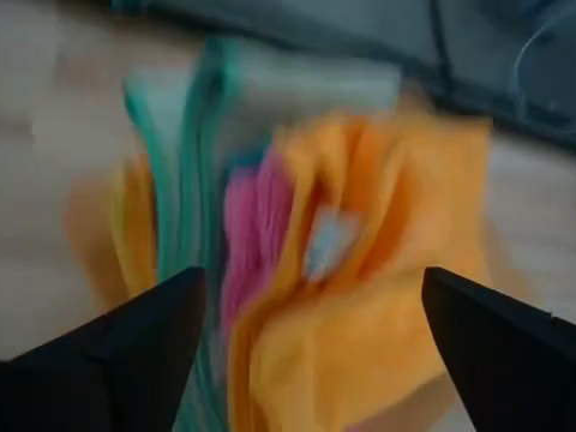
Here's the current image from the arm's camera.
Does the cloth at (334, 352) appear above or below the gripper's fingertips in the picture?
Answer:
below
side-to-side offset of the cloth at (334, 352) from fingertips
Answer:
right: 12mm
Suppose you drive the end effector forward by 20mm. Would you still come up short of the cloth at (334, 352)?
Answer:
yes
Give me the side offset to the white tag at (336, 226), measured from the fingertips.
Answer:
right: 15mm
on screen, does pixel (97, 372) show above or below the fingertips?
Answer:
below
